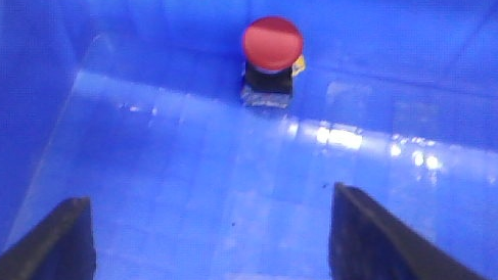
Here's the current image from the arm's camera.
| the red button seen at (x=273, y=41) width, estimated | 3.6 cm |
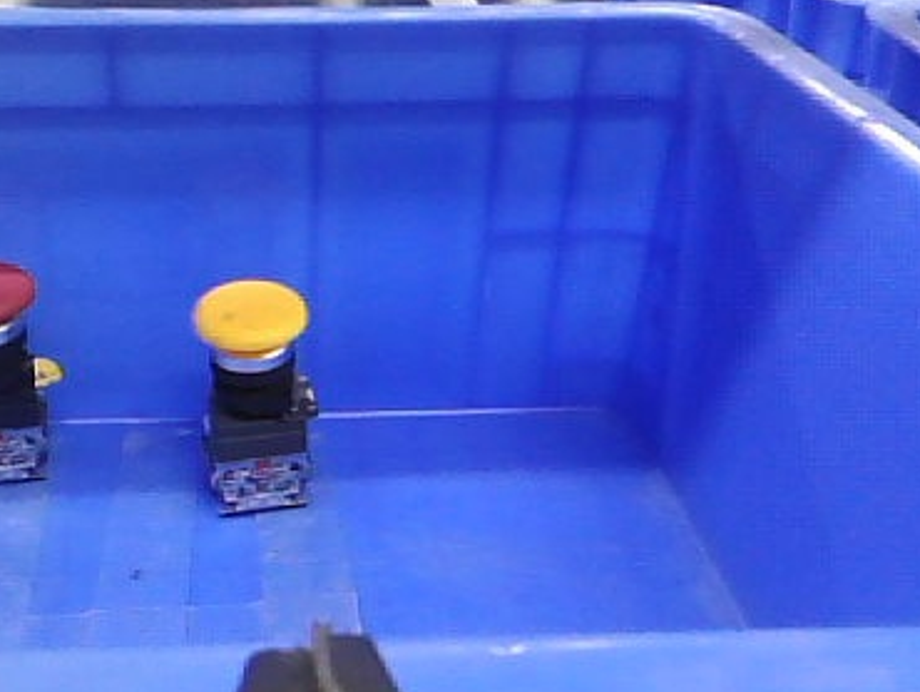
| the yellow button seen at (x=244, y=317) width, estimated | 3.6 cm |
